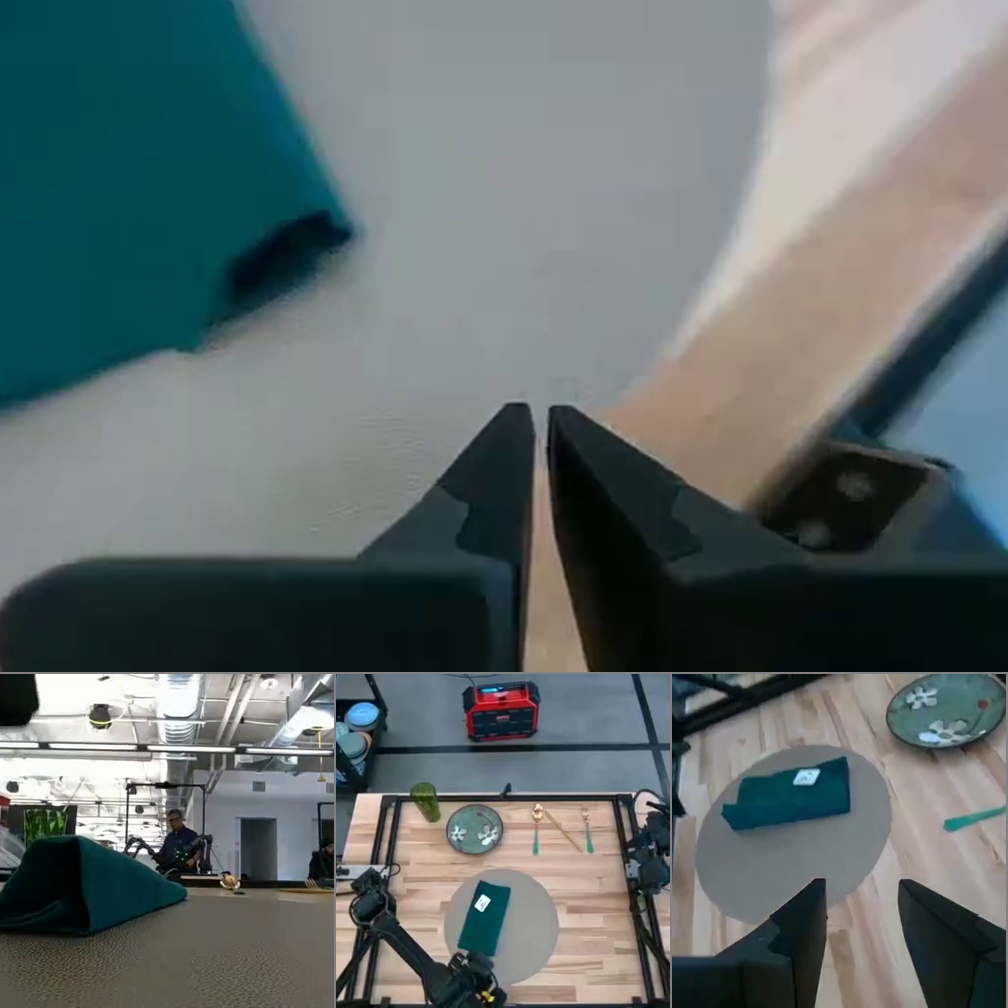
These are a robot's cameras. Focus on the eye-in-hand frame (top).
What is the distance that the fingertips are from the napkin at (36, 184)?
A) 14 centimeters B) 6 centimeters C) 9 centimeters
A

